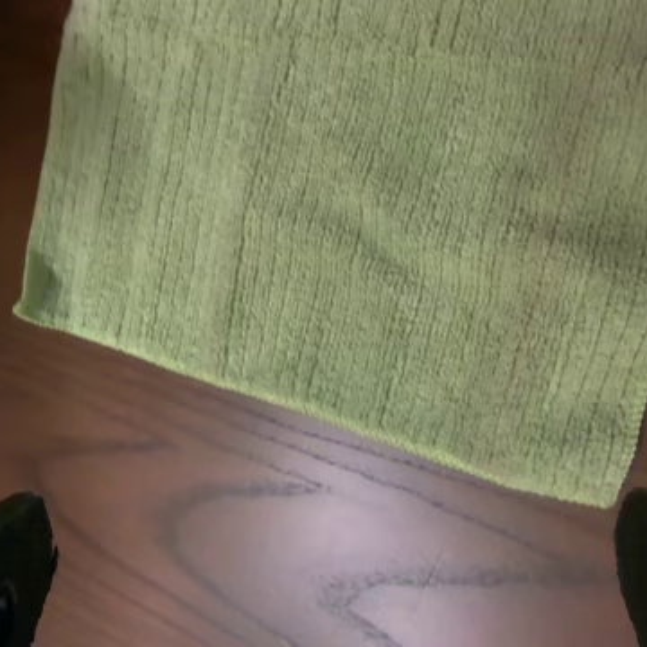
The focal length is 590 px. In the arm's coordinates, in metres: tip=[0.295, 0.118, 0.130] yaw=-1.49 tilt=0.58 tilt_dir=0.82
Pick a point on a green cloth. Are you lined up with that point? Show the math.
Green cloth: at (376, 189)
Where the gripper would land: (476, 407)
Gap right in the image ≈ -0.040 m
Gap up in the image ≈ 0.087 m
Image right, in the arm's axes = (cos(yaw), sin(yaw)) = (cos(-1.49), sin(-1.49)) = (0.081, -0.997)
Image up, in the arm's axes = (-sin(yaw), cos(yaw)) = (0.997, 0.081)
Move = gap right * image right + gap up * image up = -0.040 * (0.081, -0.997) + 0.087 * (0.997, 0.081) = (0.083, 0.047) m
Target = tip + move = (0.295, 0.118) + (0.083, 0.047) = (0.378, 0.165) m
Length of the move = sqrt(0.083^2 + 0.047^2) = 0.095 m
Lined up (within 0.02 m)? 0.095 >= 0.02, so no
